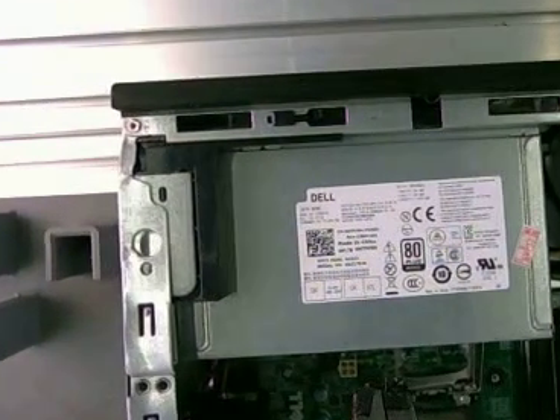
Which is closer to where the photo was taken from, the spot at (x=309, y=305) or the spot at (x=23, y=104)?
The spot at (x=309, y=305).
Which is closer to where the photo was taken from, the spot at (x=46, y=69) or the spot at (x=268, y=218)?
The spot at (x=268, y=218).
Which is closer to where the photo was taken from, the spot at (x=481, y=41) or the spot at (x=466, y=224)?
The spot at (x=466, y=224).
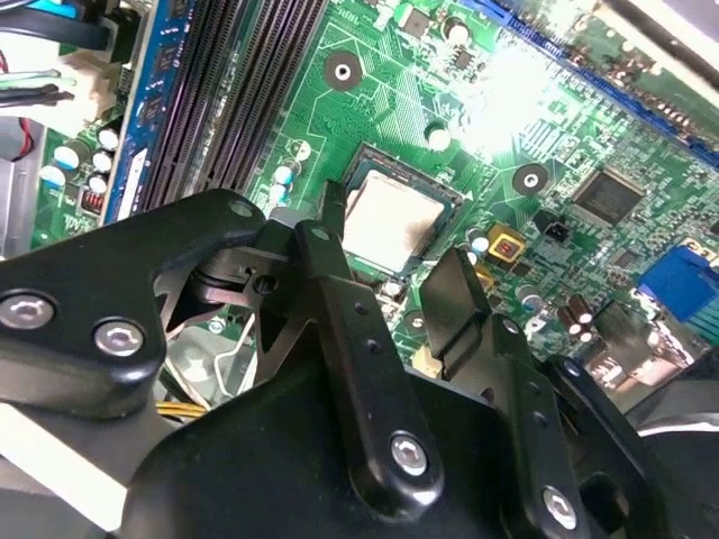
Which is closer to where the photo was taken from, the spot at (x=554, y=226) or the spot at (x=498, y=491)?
The spot at (x=498, y=491).
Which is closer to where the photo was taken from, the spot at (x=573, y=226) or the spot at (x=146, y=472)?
The spot at (x=146, y=472).
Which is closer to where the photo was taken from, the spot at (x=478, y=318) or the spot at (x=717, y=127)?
The spot at (x=717, y=127).
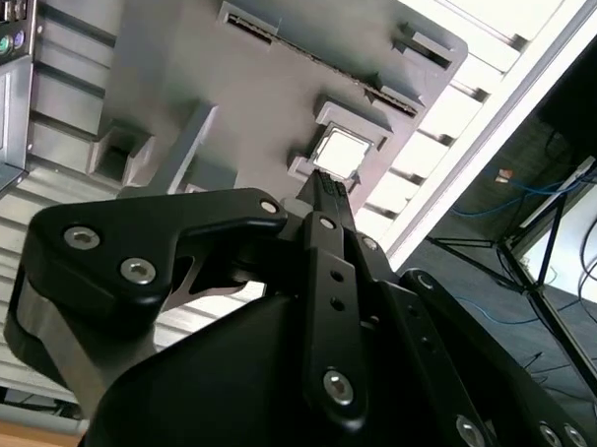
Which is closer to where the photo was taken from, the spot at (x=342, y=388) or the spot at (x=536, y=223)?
The spot at (x=342, y=388).
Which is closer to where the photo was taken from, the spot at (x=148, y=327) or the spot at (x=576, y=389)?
The spot at (x=148, y=327).
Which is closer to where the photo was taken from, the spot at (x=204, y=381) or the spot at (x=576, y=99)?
The spot at (x=204, y=381).
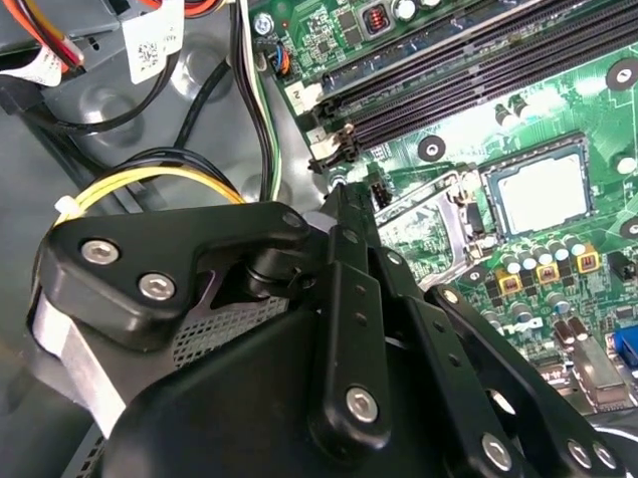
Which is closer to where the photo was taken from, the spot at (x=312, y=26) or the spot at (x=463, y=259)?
The spot at (x=312, y=26).
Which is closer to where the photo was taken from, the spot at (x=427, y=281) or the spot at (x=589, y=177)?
The spot at (x=589, y=177).
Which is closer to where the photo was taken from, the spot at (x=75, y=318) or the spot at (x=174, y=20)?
The spot at (x=75, y=318).
